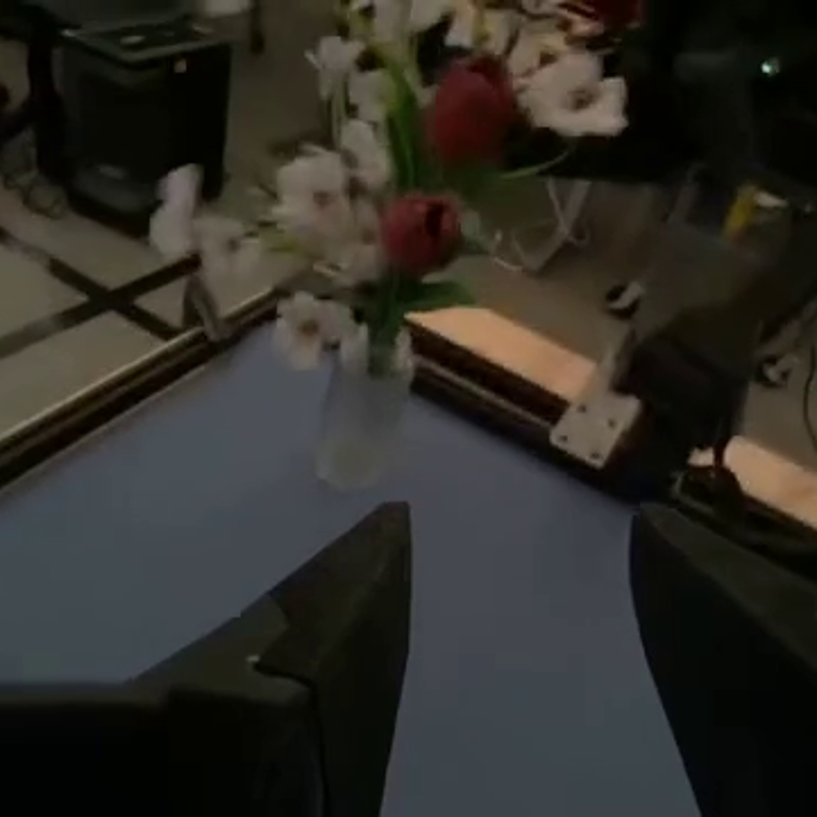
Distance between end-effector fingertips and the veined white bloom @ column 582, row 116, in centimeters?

The gap from the gripper tips to the veined white bloom @ column 582, row 116 is around 28 centimeters.

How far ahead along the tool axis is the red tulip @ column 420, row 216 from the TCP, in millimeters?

The forward distance from the fingertips along the gripper's axis to the red tulip @ column 420, row 216 is 267 millimeters.

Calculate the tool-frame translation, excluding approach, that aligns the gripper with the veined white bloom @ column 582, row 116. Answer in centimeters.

In the gripper's own frame, pointing the fingers straight at the veined white bloom @ column 582, row 116 calls for a shift of 4 centimeters to the right and 7 centimeters up.

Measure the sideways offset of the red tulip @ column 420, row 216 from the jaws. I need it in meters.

The left/right gap between the gripper fingers and the red tulip @ column 420, row 216 measures 0.03 meters to the left.

